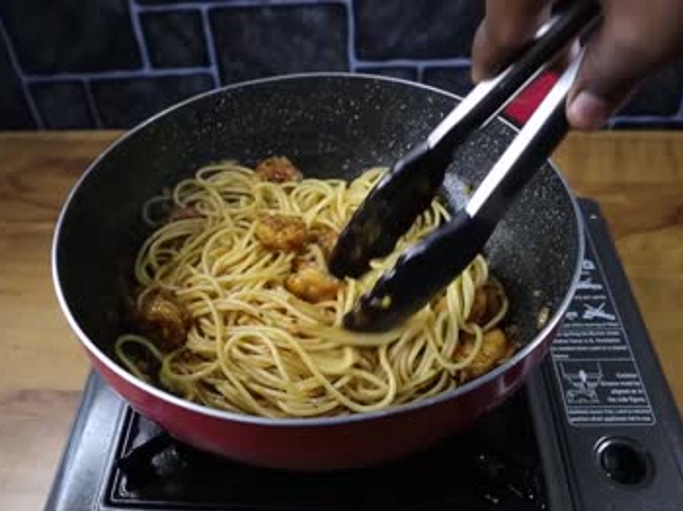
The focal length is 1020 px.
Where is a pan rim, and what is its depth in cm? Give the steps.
Location: (305, 420)
Endpoints: (51, 260), (570, 299)
Size in the image = √((570 − 51)² + (299 − 260)²) = 520 px
Actual size ≈ 24.9 cm
Depth = focal length × actual size / size in the image = 1020 × 24.9 / 520 = 48.8 cm
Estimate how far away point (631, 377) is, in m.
0.58
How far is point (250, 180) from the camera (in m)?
0.69
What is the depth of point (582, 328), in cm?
60.7
